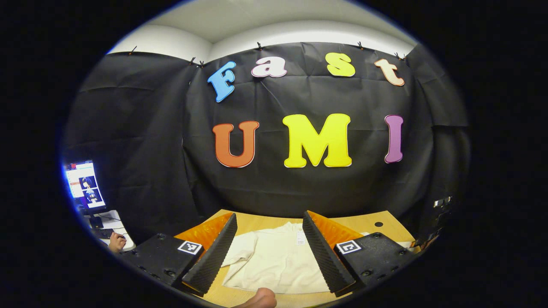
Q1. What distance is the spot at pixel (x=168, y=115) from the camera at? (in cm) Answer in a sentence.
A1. Its depth is about 72.0 centimetres.

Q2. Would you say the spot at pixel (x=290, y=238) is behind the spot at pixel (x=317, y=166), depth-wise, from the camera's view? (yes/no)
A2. no

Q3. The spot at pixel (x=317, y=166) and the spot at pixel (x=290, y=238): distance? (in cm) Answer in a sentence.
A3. They're about 41.6 centimetres apart.

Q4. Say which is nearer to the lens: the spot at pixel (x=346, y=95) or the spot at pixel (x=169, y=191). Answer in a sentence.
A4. The spot at pixel (x=346, y=95) is closer to the camera.

